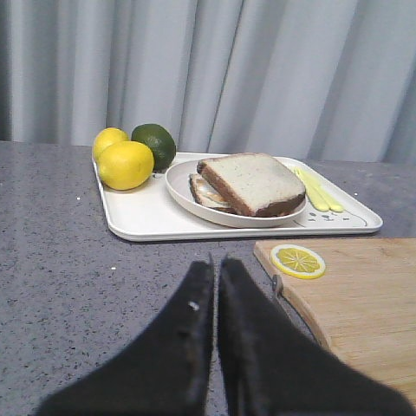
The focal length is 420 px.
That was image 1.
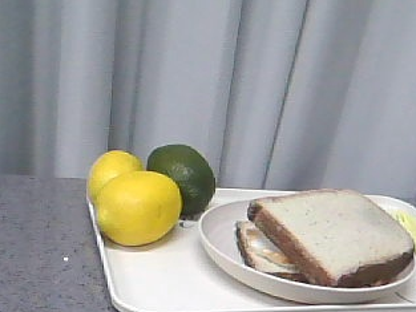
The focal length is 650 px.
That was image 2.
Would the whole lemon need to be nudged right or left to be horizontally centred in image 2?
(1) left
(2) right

(2) right

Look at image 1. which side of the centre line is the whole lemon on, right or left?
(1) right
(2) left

(2) left

